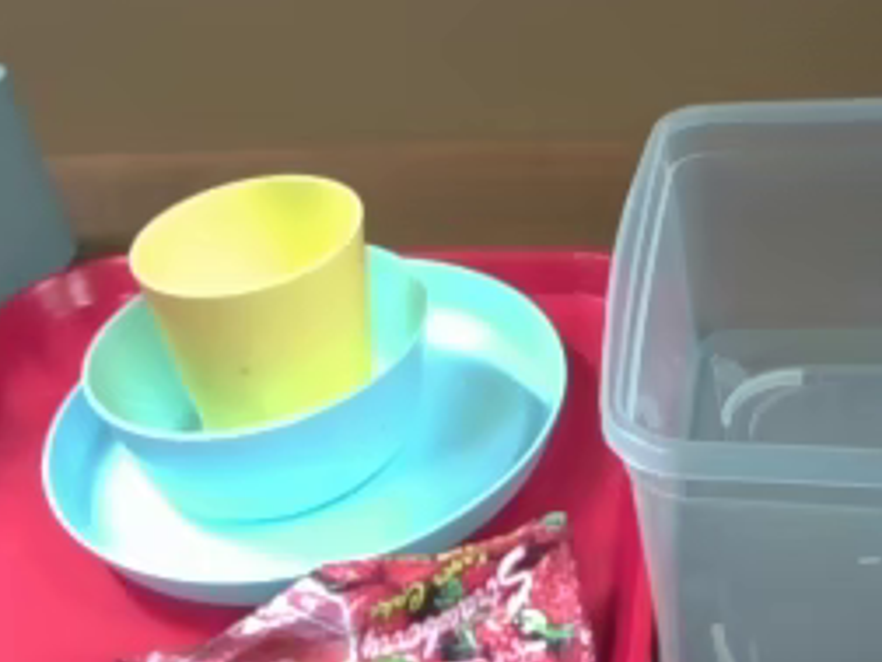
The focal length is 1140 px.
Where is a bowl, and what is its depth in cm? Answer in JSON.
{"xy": [274, 471], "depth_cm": 34.6}
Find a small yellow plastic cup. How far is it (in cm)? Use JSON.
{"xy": [274, 338], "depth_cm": 34.1}
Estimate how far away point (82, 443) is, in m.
0.399
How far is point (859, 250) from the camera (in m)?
0.395
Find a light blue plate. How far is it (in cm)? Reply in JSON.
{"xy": [218, 562], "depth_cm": 34.8}
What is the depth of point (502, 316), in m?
0.440
